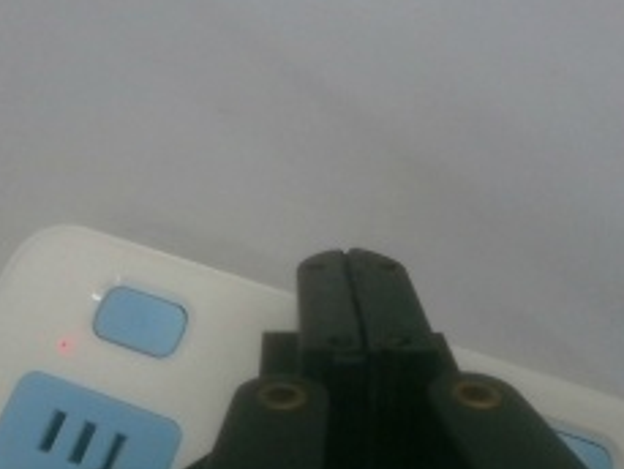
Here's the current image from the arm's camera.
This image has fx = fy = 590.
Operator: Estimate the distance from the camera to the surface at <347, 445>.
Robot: Roughly 8.0 centimetres.
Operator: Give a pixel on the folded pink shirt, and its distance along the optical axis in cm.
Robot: Can't see any folded pink shirt.
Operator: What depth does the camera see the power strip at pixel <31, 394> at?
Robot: Roughly 11.1 centimetres.
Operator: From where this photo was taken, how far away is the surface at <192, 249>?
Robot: Roughly 15.7 centimetres.
